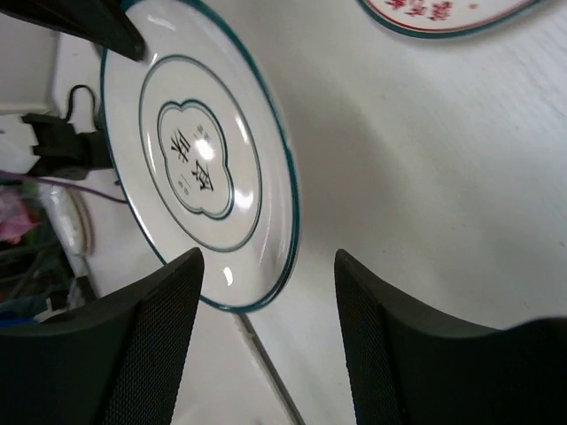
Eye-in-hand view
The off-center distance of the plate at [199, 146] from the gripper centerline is 0.042 metres to the left.
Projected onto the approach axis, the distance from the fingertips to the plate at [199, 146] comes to 0.076 metres.
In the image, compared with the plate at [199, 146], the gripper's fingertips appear lower.
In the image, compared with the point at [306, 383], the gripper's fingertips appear higher.
